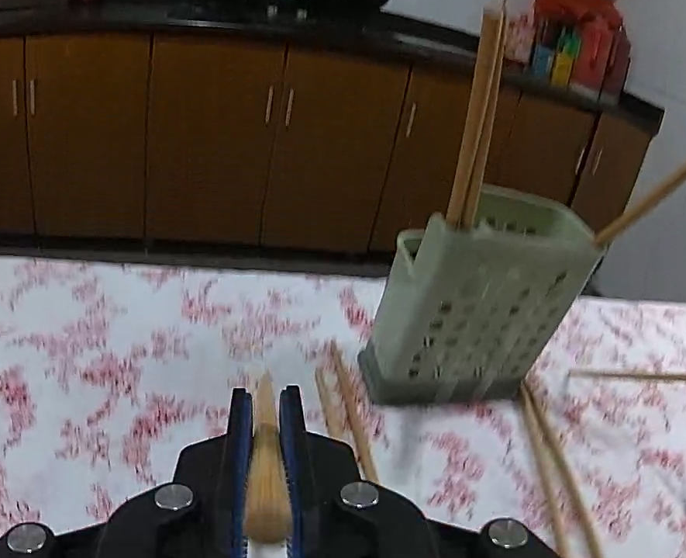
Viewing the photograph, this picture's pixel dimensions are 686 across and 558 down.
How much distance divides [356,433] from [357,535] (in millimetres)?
235

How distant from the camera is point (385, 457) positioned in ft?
0.95

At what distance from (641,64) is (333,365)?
2164mm

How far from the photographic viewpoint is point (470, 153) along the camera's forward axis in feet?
0.69

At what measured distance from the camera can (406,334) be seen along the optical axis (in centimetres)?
29.5

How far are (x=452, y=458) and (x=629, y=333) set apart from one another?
0.35 m

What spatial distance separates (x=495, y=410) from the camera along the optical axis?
0.35 meters

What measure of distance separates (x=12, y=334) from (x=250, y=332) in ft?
0.60

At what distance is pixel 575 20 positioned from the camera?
5.450ft

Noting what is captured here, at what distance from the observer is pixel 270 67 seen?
1.25 meters

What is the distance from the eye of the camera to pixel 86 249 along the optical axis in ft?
4.71

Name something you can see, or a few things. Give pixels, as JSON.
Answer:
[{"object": "chopstick", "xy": [266, 477]}]

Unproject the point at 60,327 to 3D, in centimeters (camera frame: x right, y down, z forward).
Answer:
(-20.3, 3.5, 30.3)

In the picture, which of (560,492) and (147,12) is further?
(147,12)

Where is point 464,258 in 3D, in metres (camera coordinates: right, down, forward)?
(0.068, -0.011, 0.260)

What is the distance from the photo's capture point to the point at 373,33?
1470 mm

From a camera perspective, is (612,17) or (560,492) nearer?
(560,492)

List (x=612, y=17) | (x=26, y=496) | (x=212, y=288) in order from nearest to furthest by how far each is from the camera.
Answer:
(x=26, y=496), (x=212, y=288), (x=612, y=17)
